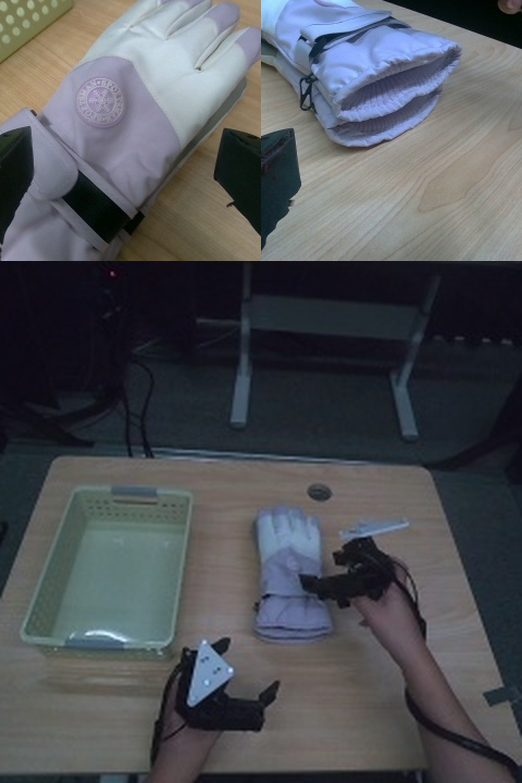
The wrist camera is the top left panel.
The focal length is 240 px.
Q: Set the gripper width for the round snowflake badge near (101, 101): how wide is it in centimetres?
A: approx. 2.6 centimeters
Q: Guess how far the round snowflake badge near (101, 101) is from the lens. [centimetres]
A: approx. 12.9 centimeters
